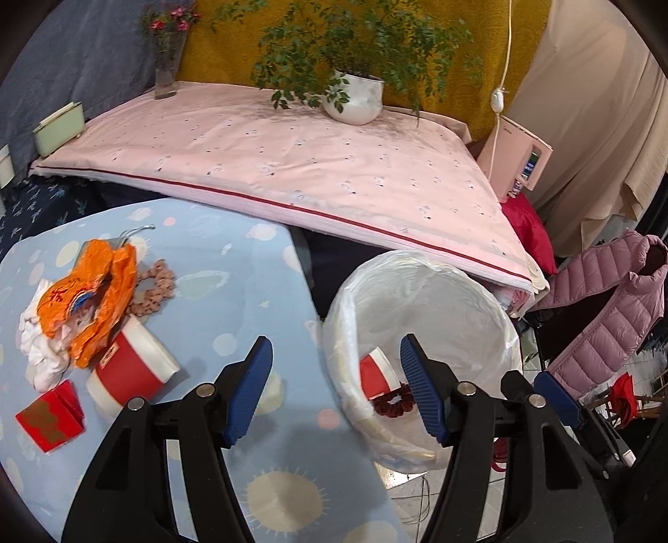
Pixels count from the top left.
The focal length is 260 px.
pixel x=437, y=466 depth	166 millimeters
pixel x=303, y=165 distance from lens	395 millimeters
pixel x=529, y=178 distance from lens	542 millimeters
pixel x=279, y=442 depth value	176 millimeters
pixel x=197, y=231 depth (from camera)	307 millimeters
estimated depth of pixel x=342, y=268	380 millimeters
